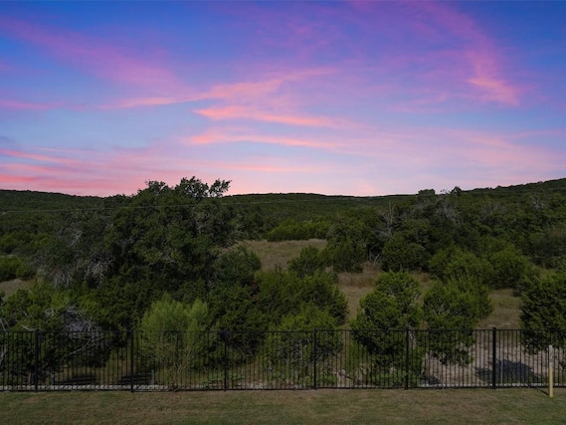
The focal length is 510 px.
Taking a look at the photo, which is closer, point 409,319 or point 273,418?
point 273,418

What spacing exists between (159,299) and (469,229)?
112ft

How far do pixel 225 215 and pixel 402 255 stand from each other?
21.9 meters

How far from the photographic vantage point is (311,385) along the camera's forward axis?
13.8 meters

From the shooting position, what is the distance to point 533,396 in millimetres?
11667

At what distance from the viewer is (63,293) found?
23340mm

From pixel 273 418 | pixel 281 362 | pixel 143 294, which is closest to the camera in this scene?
pixel 273 418

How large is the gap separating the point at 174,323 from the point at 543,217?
154 feet

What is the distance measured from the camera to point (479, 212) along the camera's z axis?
58268 mm

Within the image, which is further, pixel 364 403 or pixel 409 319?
pixel 409 319

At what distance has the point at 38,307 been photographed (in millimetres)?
19584

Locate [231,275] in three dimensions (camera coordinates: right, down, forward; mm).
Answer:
(-2992, 3631, 29356)

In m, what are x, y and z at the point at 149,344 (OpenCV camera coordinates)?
(-4.25, 4.22, 16.18)

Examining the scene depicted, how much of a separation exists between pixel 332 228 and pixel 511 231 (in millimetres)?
18939

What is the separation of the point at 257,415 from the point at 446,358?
1008 cm

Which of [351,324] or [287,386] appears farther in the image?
[351,324]

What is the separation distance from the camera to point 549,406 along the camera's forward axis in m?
11.0

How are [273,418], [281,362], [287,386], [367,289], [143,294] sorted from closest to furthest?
[273,418] < [287,386] < [281,362] < [143,294] < [367,289]

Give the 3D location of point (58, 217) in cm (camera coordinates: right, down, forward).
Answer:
(-1500, 34, 3395)

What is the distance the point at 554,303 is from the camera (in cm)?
2194

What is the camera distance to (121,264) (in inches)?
1212

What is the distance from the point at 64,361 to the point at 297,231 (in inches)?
1829

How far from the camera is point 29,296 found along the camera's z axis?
805 inches
